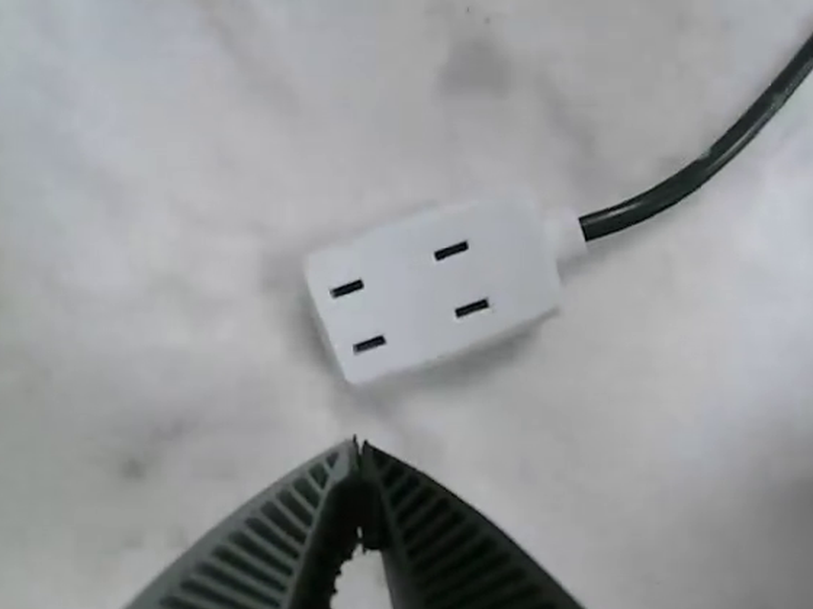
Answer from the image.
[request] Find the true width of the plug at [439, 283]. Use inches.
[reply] Close to 1.3 inches.
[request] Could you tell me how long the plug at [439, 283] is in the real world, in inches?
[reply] I make the plug at [439, 283] about 2.2 inches.
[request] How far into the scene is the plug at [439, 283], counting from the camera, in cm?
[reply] Somewhere near 14.7 centimetres.
